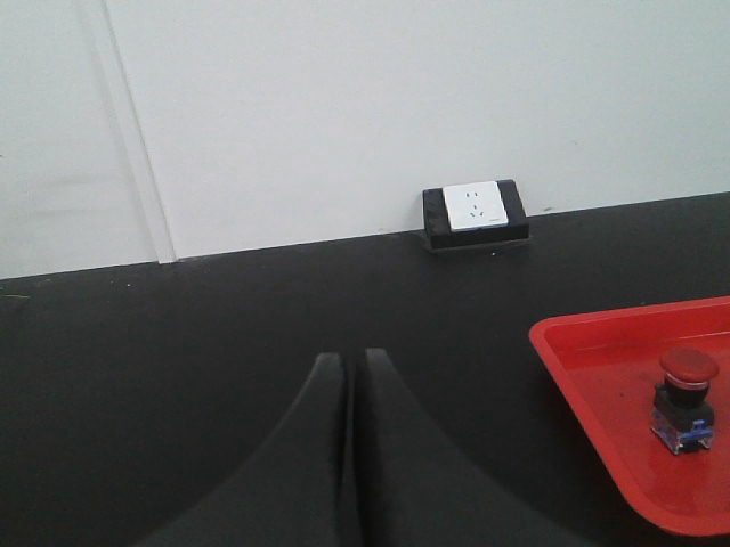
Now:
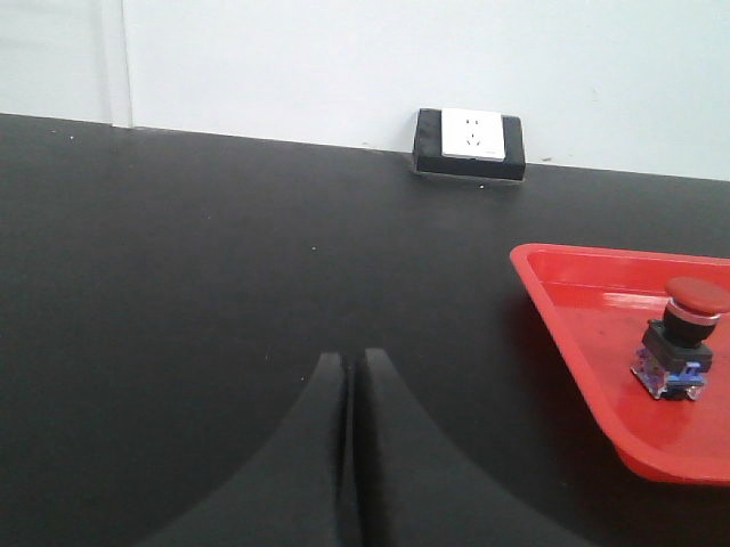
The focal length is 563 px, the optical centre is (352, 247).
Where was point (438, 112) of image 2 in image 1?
[439, 190]
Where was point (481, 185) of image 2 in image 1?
[493, 251]
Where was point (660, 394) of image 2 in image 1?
[678, 449]
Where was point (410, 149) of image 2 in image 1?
[421, 227]
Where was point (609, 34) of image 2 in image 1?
[578, 93]
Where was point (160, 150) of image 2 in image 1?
[205, 281]
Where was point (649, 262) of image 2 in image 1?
[653, 315]
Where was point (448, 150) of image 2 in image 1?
[456, 226]
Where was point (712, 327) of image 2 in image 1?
[706, 389]
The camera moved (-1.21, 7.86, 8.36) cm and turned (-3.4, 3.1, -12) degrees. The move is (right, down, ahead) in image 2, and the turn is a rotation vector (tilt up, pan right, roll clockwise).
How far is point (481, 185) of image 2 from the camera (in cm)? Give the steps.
Same point in image 1: (493, 251)
Lens distortion: small
Without the rotation = (493, 251) rotated by (3.4, -3.1, 12) degrees = (461, 244)
Shift in y = 244 − 185 = 59 px
Pixels from centre = 244 − 247 = -3 px
Depth = (focal length × move down − pixels from centre × move ahead) ÷ shift = (563 × 7.86 − (-3) × 8.36) ÷ 59 = (4425.18 − (-25.08)) ÷ 59 = 4450.26 ÷ 59 = 75.4 cm
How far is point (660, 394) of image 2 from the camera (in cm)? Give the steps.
Same point in image 1: (678, 449)
Lens distortion: small
Without the rotation = (678, 449) rotated by (3.4, -3.1, 12) degrees = (589, 464)
Shift in x = 589 − 660 = -71 px
Pixels from centre = 589 − 352 = 237 px
Depth = (focal length × move right − pixels from centre × move ahead) ÷ shift = (563 × (-1.21) − 237 × 8.36) ÷ (-71) = (-681.23 − 1981.32) ÷ (-71) = -2662.55 ÷ (-71) = 37.5 cm
